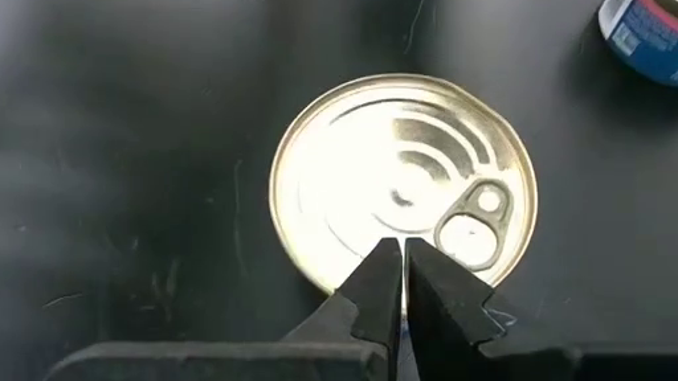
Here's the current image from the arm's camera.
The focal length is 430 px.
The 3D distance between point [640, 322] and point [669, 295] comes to 1.7 centimeters.
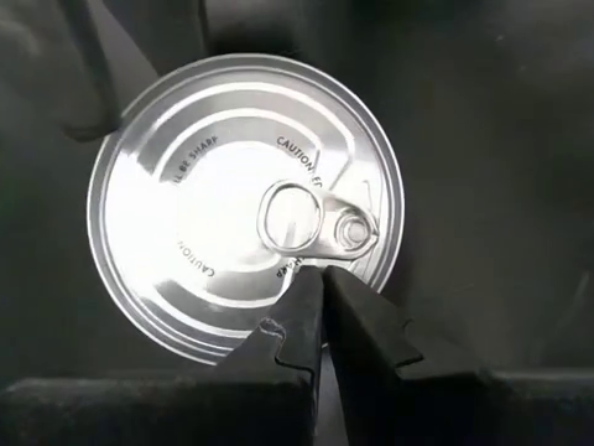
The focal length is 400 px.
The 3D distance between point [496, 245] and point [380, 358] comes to 7.0 centimeters.
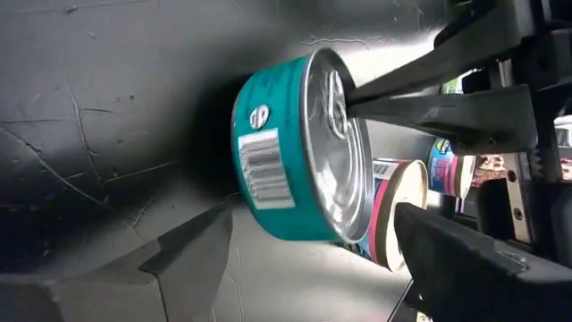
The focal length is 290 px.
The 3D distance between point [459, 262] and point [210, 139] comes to 10.4 centimeters.
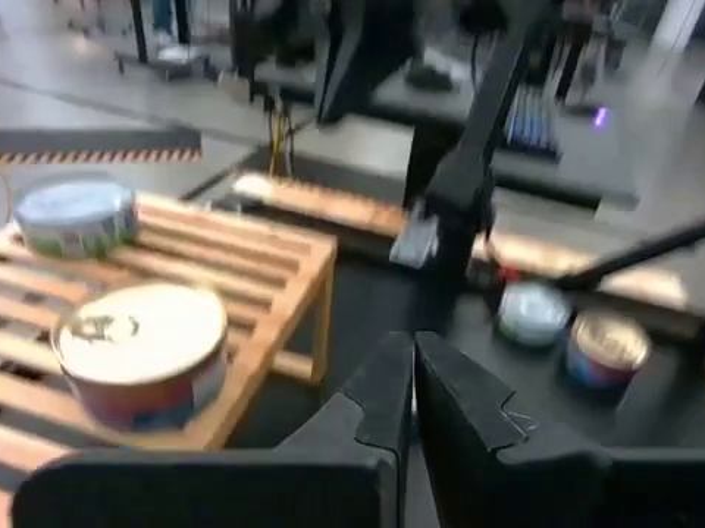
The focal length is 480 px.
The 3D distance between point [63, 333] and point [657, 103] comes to 596.6 centimeters.
